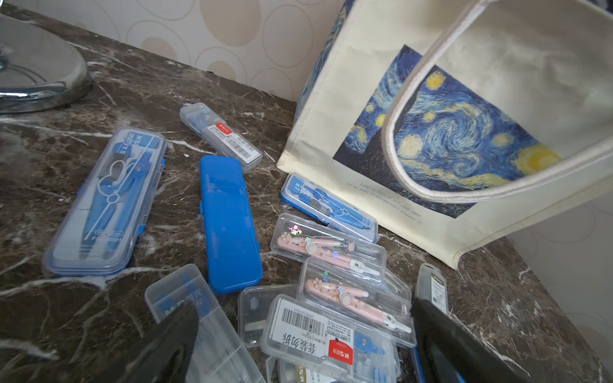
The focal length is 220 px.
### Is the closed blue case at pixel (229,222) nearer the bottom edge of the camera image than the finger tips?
Nope.

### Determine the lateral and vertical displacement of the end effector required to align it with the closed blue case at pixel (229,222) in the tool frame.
It's 8.1 cm to the left and 4.6 cm down in the gripper's frame.

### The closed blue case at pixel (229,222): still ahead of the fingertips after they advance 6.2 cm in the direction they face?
Yep.

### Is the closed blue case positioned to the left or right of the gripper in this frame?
I'm going with left.

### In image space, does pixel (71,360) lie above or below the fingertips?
In the picture, pixel (71,360) is below the fingertips.

